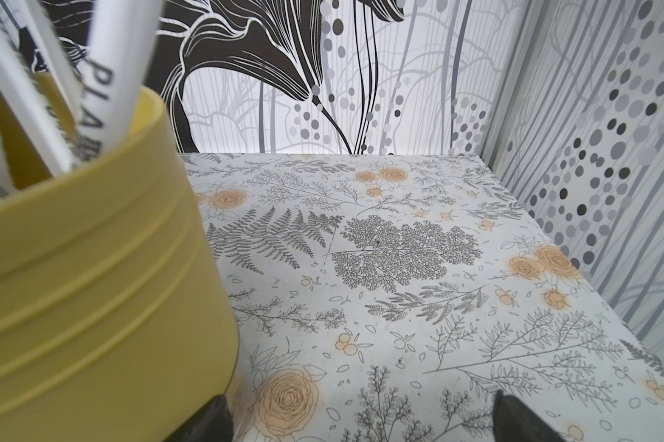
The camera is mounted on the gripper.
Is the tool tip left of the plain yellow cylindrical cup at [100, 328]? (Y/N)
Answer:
N
